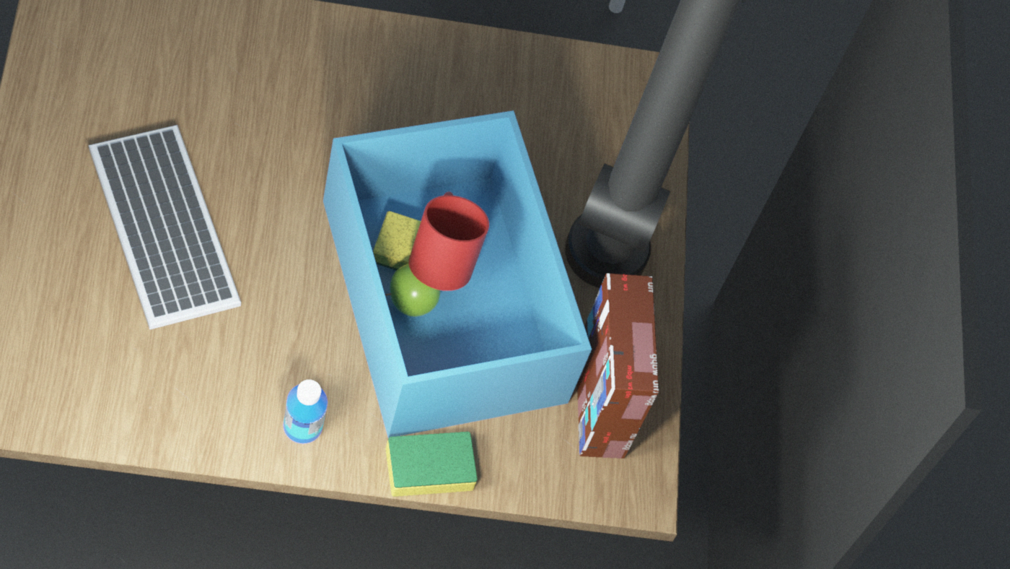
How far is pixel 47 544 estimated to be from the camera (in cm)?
353.6

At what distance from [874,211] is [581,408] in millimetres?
497

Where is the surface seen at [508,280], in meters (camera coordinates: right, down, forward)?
(0.006, -0.006, 3.020)

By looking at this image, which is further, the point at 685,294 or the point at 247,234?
the point at 685,294

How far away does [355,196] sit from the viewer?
285.1cm

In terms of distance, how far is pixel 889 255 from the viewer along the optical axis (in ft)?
9.374

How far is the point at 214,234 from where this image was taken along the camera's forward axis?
296.7cm

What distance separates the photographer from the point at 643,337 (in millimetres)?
2763

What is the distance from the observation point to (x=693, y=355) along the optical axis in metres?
3.903

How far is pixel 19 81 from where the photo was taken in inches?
120.11

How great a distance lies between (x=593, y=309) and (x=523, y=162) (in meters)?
0.228

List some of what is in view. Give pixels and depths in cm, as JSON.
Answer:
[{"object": "keyboard", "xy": [164, 227], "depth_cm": 296.0}, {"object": "bottle", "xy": [305, 412], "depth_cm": 278.0}]

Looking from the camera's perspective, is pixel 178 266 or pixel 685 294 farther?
pixel 685 294

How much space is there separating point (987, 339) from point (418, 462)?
1.586m

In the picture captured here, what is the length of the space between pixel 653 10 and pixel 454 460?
5.485ft

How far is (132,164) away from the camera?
2.996m

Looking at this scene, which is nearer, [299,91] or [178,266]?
[178,266]

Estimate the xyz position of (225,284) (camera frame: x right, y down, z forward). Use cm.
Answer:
(-38.8, -0.1, 293.0)
